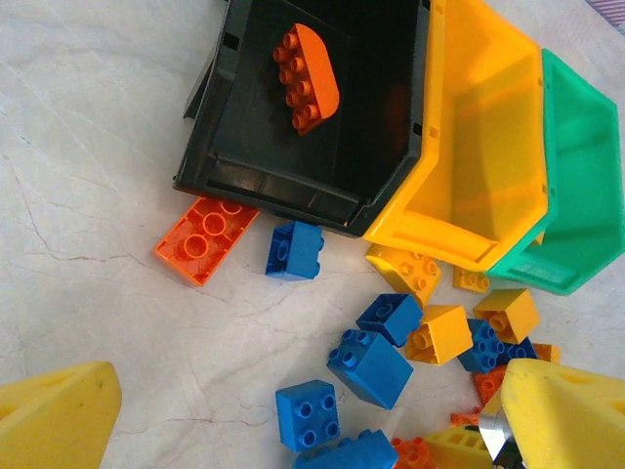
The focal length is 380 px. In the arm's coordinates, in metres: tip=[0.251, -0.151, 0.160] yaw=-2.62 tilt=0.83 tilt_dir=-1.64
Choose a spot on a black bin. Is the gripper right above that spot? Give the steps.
Black bin: at (264, 186)
Where the gripper would land: (175, 345)
Offset right in the image ≈ 0.033 m
Offset up in the image ≈ 0.085 m
Image right, in the arm's axes = (cos(yaw), sin(yaw)) = (cos(-2.62), sin(-2.62)) = (-0.867, -0.498)
Image up, in the arm's axes = (-sin(yaw), cos(yaw)) = (0.498, -0.867)
Move = offset right × image right + offset up × image up = 0.033 × (-0.867, -0.498) + 0.085 × (0.498, -0.867) = (0.014, -0.090) m
Target = tip + move = (0.251, -0.151) + (0.014, -0.090) = (0.265, -0.241) m
Length of the move = √(0.014² + (-0.090)²) = 0.091 m
Lined up (within 0.02 m)? 0.091 ≥ 0.02, so no
